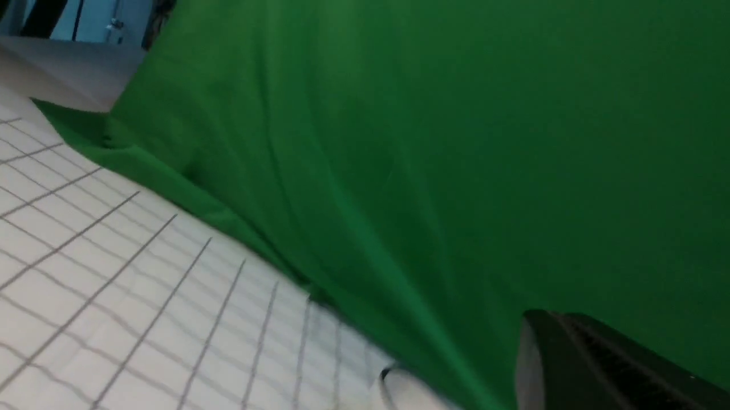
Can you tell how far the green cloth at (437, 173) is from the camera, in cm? 66.6 cm
